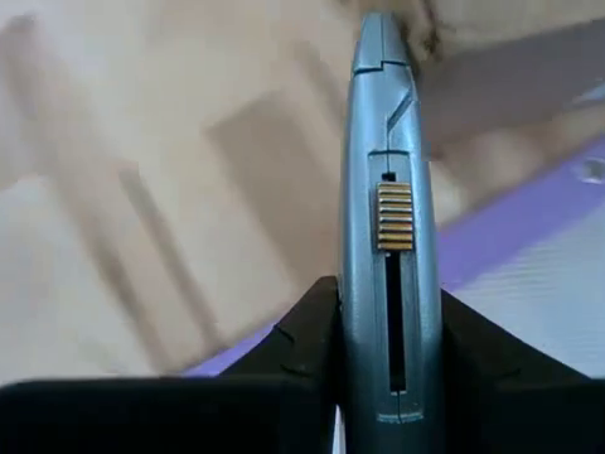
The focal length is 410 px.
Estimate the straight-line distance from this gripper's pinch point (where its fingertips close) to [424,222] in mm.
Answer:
35

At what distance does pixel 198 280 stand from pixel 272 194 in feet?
0.20

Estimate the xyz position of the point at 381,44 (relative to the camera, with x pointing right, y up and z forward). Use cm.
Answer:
(1.7, 4.0, 8.9)

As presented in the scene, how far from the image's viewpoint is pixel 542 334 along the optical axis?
0.630 feet

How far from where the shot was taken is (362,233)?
0.260 ft

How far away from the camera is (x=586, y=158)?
0.623ft

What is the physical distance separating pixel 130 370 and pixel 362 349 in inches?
7.55

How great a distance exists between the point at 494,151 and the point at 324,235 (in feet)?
0.32

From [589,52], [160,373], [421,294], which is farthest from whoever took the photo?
[160,373]

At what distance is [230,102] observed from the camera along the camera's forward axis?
21.5 cm

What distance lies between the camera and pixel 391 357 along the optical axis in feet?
0.24

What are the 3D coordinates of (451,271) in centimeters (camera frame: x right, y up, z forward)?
(7.5, -2.2, 19.9)

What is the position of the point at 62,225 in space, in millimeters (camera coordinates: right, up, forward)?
(-127, 1, 229)

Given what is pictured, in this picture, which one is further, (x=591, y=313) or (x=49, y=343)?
(x=49, y=343)

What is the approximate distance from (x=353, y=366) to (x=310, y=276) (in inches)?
5.43

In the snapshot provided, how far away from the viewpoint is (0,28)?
0.23 meters

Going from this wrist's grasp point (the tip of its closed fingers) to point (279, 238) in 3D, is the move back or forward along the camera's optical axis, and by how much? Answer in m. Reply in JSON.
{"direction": "forward", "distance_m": 0.106}

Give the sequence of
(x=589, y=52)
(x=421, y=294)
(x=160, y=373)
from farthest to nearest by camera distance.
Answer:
(x=160, y=373)
(x=589, y=52)
(x=421, y=294)

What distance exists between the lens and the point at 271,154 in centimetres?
21.3

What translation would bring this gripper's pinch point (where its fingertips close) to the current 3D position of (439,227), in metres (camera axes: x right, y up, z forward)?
(0.049, 0.018, 0.094)

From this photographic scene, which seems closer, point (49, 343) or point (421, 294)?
point (421, 294)

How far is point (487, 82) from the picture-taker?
0.631ft

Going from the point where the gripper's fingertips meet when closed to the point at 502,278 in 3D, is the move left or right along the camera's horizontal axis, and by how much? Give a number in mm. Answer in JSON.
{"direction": "right", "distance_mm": 79}

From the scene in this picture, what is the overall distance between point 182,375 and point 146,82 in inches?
6.07

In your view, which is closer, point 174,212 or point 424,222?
point 424,222

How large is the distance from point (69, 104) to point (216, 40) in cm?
8.5

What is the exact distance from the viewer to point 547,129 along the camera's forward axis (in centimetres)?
19.3
